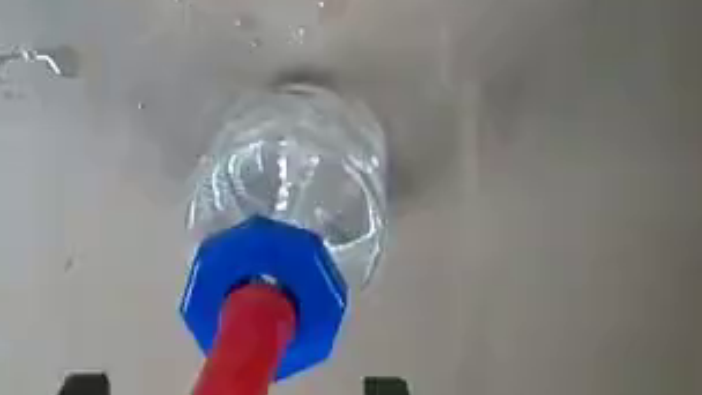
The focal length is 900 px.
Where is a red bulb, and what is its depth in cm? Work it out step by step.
Position in the image: (257, 317)
Edges: (206, 358), (271, 382)
Span in the image = √((271 - 206)² + (382 - 358)²) = 69 px
Actual span ≈ 1.3 cm
Depth = focal length · actual span / span in the image = 900 · 1.3 / 69 = 17.0 cm
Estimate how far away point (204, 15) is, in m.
0.286
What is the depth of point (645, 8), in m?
0.271
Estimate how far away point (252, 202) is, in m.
0.208
